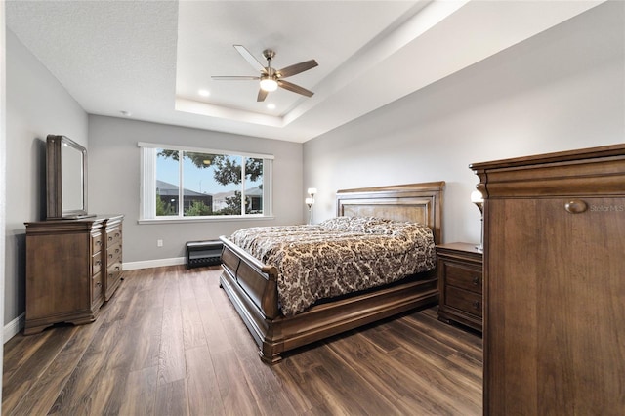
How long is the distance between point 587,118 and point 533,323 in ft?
7.44

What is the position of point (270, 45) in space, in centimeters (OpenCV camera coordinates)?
(-46, -179, 287)

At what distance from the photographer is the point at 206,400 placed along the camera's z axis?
61.7 inches

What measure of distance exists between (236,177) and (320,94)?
277cm

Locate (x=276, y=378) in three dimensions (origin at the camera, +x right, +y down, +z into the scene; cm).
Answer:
(-24, 115, 177)

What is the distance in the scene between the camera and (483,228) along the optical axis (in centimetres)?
94

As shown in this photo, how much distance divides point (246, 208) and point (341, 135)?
257 cm

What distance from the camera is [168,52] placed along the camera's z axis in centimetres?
257

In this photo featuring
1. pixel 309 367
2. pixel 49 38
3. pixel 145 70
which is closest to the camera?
pixel 309 367

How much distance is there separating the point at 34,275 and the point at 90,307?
0.53m

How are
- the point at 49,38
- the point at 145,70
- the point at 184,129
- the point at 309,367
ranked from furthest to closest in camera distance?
the point at 184,129
the point at 145,70
the point at 49,38
the point at 309,367

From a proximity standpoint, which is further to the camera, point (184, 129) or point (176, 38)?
point (184, 129)

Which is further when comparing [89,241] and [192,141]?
[192,141]

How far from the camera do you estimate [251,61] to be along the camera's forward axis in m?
2.62

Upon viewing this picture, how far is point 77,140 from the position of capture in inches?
146

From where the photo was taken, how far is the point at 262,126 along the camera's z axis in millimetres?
4965

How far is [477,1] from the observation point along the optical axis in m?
1.93

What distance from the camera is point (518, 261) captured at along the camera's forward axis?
837 mm

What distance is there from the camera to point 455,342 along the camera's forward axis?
7.23 feet

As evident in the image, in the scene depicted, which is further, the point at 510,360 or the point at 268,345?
the point at 268,345

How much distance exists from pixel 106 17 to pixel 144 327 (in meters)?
2.66

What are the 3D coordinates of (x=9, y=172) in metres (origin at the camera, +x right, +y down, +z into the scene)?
(-2.58, -0.30, 2.22)

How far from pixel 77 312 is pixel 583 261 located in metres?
3.57
